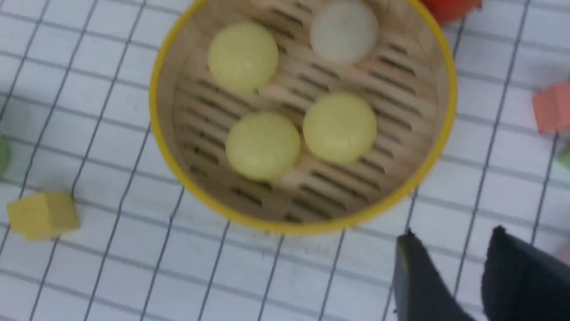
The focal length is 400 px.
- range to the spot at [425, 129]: 12in
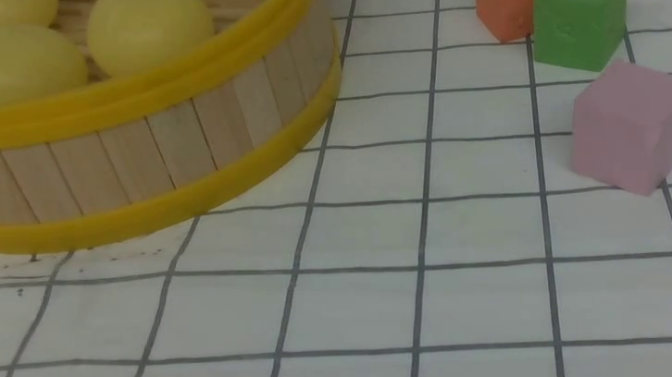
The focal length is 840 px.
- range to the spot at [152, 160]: 13in
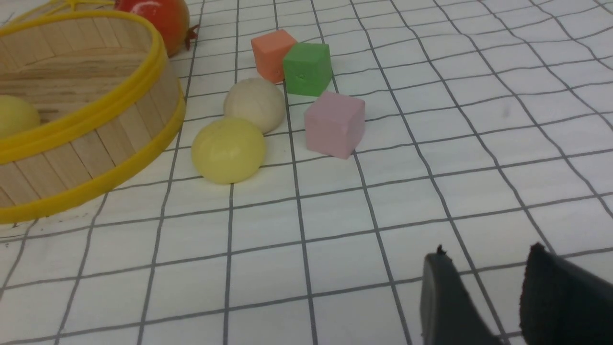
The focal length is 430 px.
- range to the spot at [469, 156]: 12in
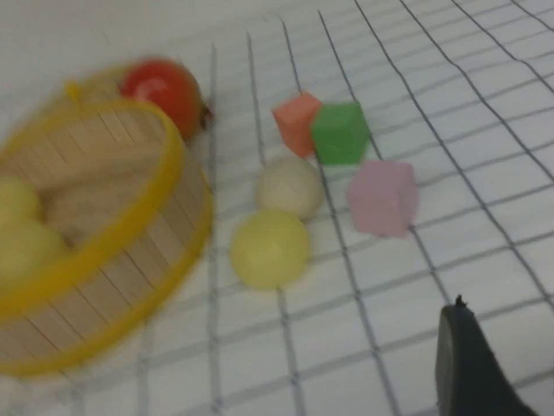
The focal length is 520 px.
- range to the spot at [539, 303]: 10in
